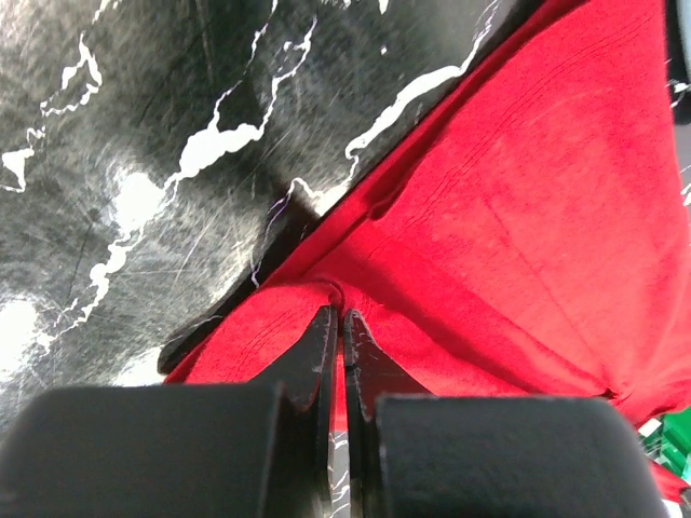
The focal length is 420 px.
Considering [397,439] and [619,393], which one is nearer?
[397,439]

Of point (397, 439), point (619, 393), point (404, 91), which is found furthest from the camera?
point (619, 393)

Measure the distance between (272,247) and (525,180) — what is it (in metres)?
0.115

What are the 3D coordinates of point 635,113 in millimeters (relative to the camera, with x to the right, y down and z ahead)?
(127, -66, 184)

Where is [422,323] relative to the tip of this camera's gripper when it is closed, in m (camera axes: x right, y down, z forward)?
(0.043, 0.013, 0.079)

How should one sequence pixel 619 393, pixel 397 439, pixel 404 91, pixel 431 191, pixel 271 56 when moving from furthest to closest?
1. pixel 619 393
2. pixel 431 191
3. pixel 404 91
4. pixel 271 56
5. pixel 397 439

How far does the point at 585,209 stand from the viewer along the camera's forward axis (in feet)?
0.714

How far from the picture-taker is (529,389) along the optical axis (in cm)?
32.5

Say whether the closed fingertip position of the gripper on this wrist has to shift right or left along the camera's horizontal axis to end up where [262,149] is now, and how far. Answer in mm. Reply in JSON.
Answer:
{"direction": "left", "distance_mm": 26}

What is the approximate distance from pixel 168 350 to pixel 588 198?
0.214 meters

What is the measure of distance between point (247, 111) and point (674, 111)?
0.201 meters

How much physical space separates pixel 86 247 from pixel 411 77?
12.3 centimetres

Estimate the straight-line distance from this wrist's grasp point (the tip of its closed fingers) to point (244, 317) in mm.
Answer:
48

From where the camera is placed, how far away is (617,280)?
27.4 centimetres

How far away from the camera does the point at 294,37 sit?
0.122 m

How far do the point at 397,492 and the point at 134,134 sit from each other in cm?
12.7

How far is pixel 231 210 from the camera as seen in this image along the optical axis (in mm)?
150

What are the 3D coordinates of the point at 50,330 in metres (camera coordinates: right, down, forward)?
(-0.110, 0.025, 0.154)

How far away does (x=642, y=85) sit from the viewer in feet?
0.572

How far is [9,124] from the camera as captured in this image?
0.364 ft

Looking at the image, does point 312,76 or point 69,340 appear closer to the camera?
point 312,76

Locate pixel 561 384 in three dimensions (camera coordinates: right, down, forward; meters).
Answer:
(0.177, 0.101, 0.344)

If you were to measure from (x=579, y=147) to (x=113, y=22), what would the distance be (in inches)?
7.18

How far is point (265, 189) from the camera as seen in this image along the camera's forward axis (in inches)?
5.88

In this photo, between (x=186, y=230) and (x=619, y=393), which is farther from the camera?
(x=619, y=393)

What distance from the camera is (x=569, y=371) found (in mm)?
337

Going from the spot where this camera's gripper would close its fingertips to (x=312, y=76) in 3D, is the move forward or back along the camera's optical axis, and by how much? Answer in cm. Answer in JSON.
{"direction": "back", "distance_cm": 1.9}
